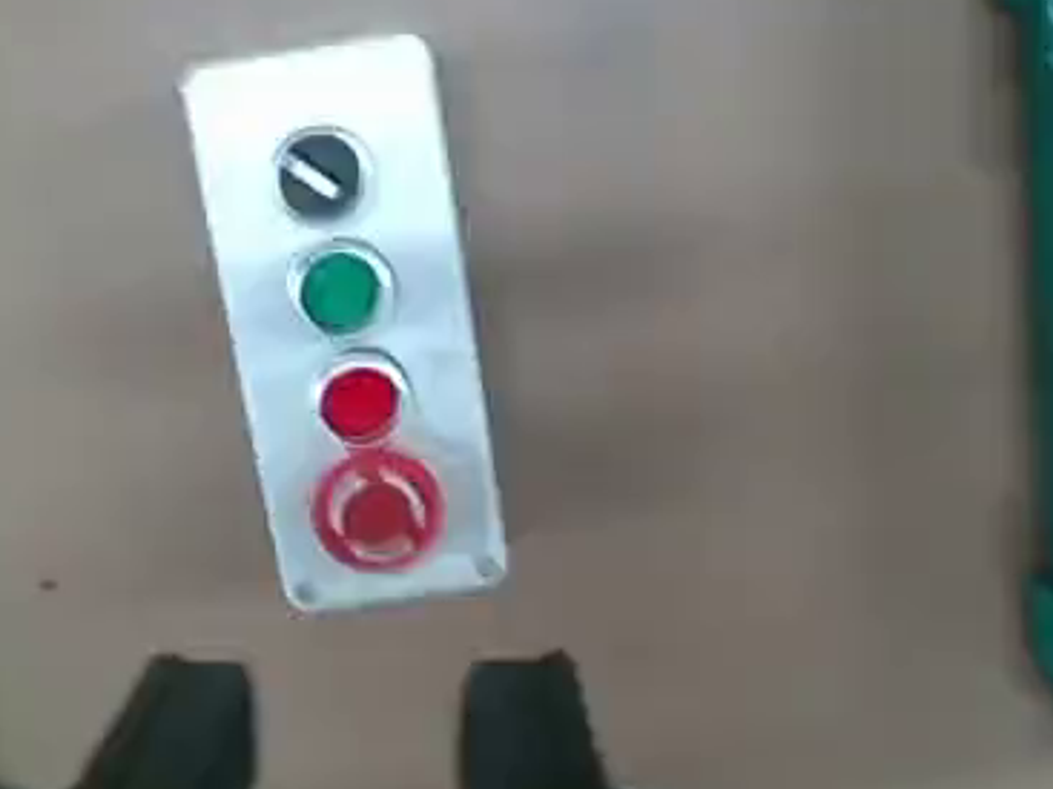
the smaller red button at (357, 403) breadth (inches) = 0.9
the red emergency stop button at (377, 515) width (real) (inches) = 1.5
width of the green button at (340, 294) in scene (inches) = 0.9
